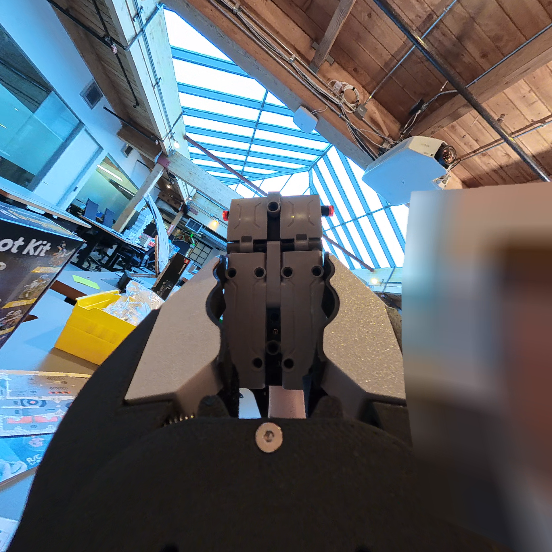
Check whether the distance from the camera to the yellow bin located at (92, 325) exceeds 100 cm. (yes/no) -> No.
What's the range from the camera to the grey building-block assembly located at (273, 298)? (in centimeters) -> 13.0 cm.
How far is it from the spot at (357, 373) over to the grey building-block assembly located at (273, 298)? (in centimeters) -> 6.9 cm.
